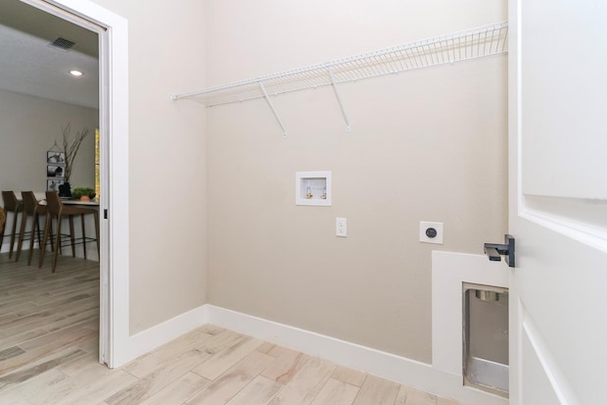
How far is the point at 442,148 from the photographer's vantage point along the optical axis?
1427mm

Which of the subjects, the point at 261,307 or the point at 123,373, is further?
the point at 261,307

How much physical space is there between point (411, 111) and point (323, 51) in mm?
669

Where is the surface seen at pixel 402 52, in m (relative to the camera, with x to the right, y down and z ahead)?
(0.52, -0.78, 1.47)

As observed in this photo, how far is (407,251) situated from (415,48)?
3.41 feet

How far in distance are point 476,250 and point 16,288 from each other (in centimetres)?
414

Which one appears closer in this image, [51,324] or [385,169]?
[385,169]

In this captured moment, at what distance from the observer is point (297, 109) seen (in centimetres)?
182

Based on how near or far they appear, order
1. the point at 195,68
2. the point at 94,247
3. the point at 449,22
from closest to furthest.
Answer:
the point at 449,22 < the point at 195,68 < the point at 94,247

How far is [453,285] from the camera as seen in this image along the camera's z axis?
1416 millimetres

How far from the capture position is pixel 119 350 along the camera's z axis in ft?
5.57

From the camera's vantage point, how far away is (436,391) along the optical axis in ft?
4.79

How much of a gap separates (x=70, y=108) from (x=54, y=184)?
1.43 metres

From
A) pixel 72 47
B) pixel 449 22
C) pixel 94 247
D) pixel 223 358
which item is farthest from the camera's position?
pixel 94 247

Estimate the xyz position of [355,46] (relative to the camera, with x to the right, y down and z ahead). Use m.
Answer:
(0.30, -0.89, 1.64)

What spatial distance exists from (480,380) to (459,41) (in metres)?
1.66

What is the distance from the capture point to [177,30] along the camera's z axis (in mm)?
2015

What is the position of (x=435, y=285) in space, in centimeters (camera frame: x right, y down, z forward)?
(67, 42, 145)

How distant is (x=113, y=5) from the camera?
1.65 meters

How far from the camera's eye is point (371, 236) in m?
1.61

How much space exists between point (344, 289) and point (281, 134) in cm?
105

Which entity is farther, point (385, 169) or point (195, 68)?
point (195, 68)

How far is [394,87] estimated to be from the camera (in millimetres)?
1526
